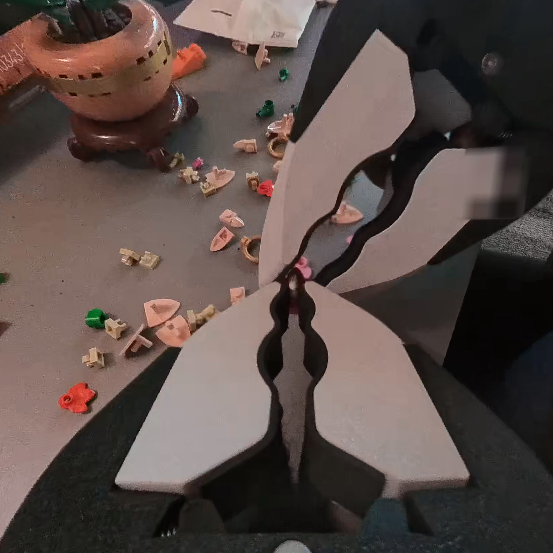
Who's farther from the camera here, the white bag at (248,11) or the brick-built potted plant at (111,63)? white bag
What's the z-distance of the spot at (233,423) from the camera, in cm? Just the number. 7.2
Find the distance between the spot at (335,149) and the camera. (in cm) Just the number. 12.6
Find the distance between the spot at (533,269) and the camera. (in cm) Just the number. 33.4
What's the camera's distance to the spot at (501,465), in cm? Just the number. 6.1
